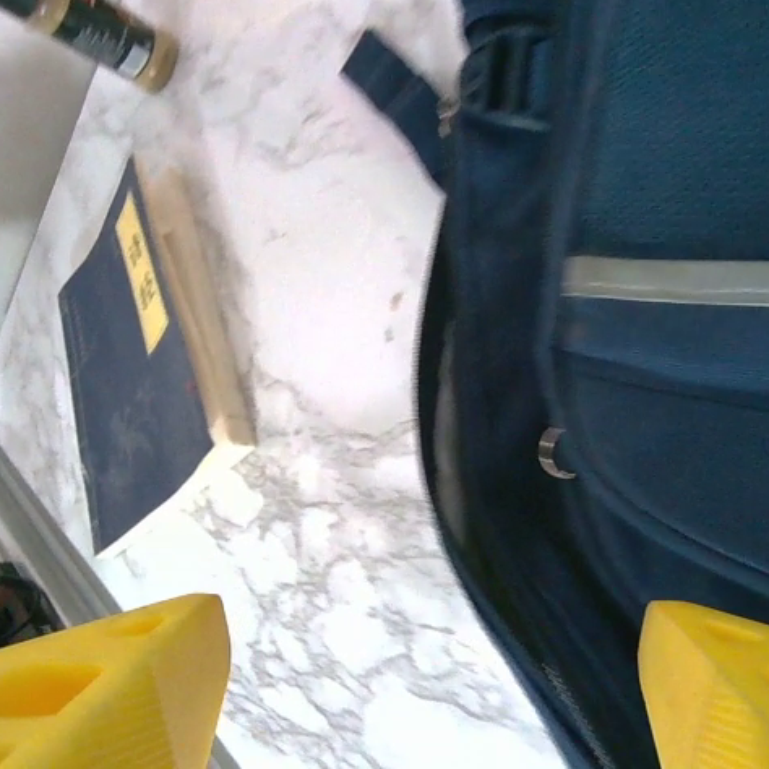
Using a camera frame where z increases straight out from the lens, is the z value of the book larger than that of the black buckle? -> yes
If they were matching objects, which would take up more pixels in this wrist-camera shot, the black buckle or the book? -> the black buckle
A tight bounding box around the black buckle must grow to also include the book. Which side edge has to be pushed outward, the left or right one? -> left
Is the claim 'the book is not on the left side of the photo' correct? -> no
